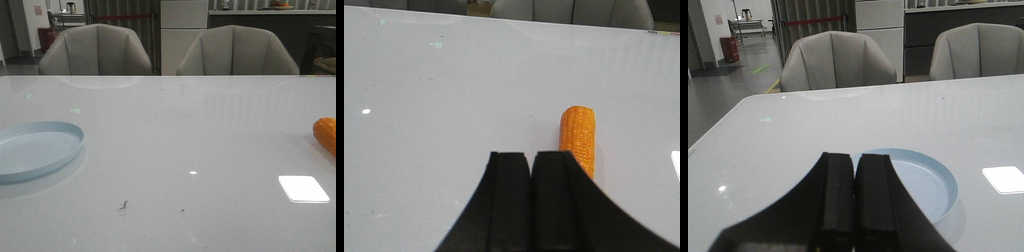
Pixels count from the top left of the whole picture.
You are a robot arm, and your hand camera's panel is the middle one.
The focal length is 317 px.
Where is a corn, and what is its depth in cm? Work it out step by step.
Pixel: (579, 139)
Edge pixels: (559, 142), (595, 142)
Size in the image = 595 - 559 = 36 px
Physical size: about 4.0 cm
Depth = focal length * physical size / size in the image = 317 * 4.0 / 36 = 35.2 cm
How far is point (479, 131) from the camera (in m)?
0.425
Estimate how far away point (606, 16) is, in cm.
96.6
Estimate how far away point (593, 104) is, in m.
0.501
